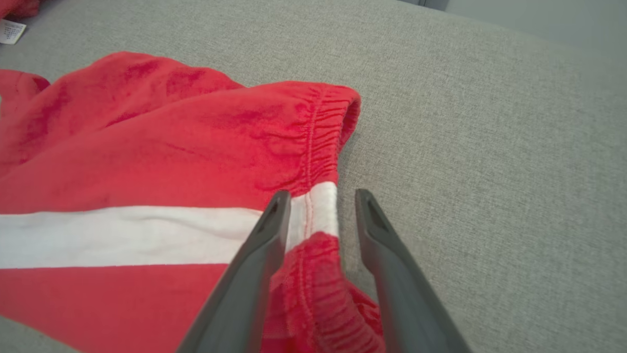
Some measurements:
the spot at (x=465, y=105)/the spot at (x=505, y=43) closer to camera	the spot at (x=465, y=105)
range the spot at (x=113, y=65) to the spot at (x=500, y=21)	59.9 centimetres
the spot at (x=380, y=24) vs the spot at (x=135, y=303) nearer	the spot at (x=135, y=303)
distance between the spot at (x=380, y=24) and the spot at (x=505, y=43)	10.2 centimetres
shallower of the spot at (x=153, y=248) and the spot at (x=500, y=21)	the spot at (x=153, y=248)
spatial distance the spot at (x=153, y=248) to the spot at (x=135, y=303)	2.7 centimetres
the spot at (x=113, y=65) depth (from camera)	15.4 centimetres
